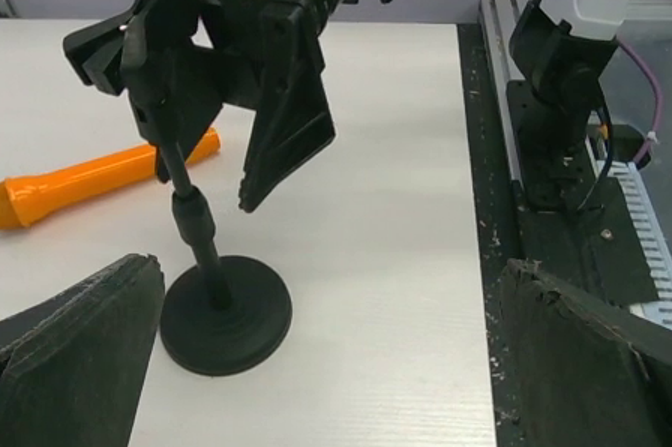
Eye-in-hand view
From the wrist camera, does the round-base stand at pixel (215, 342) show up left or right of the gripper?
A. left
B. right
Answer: A
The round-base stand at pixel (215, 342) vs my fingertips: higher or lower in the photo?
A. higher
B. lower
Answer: B
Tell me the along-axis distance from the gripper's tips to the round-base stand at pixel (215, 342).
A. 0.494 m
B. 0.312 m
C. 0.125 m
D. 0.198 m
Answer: C
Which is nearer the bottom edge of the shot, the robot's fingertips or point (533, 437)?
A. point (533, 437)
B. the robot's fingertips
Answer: A
